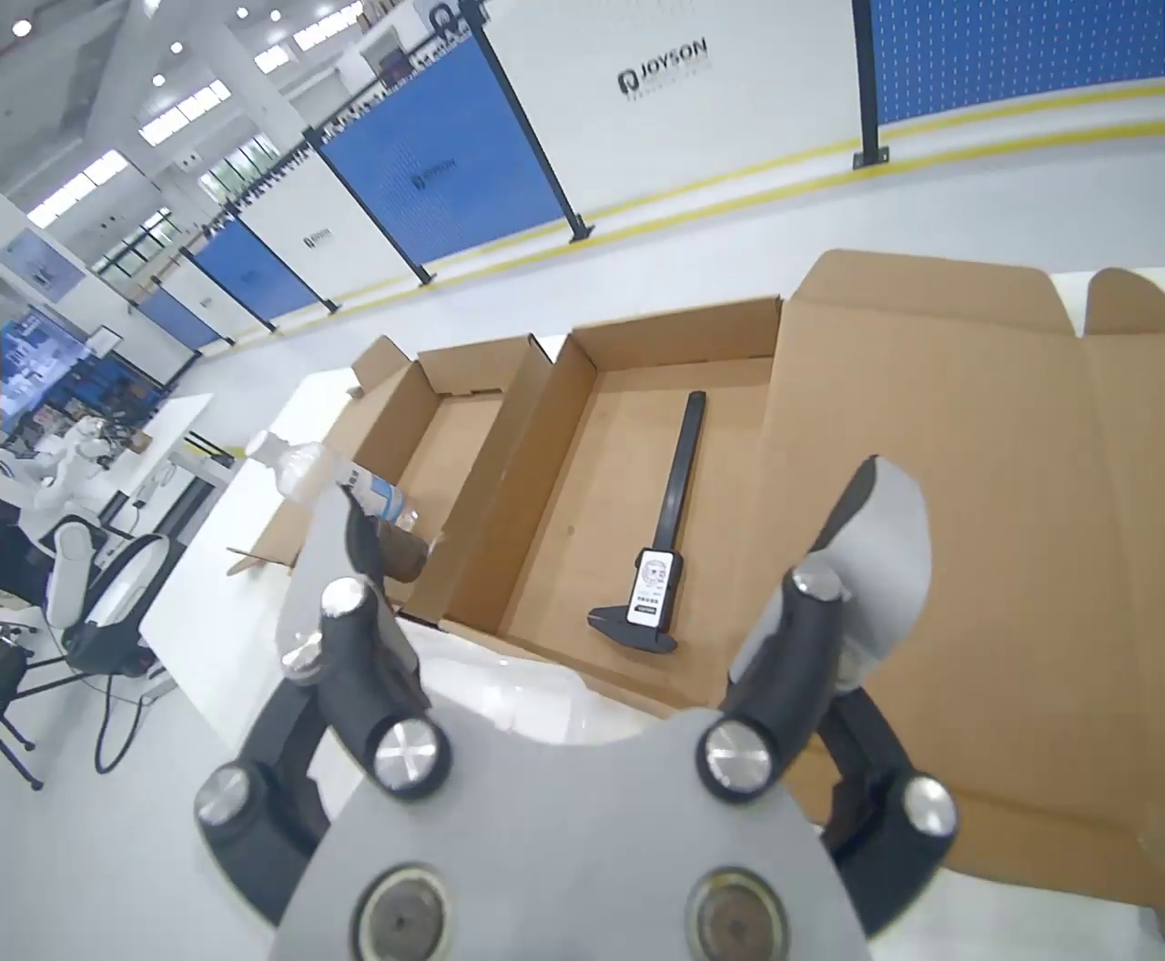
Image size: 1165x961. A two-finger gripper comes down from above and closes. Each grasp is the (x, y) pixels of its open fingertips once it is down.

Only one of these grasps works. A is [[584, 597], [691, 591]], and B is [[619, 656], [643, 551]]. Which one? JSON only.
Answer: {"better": "A", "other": "blocked"}

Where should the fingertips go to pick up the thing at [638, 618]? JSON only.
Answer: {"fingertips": [[593, 592], [687, 603]]}

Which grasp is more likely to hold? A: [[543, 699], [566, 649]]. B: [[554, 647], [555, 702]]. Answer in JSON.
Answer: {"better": "A", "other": "blocked"}

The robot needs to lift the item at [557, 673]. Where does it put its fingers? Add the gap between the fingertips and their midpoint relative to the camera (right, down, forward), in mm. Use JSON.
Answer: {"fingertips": [[545, 702], [564, 645]], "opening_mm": 34, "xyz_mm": [-14, 131, 270]}

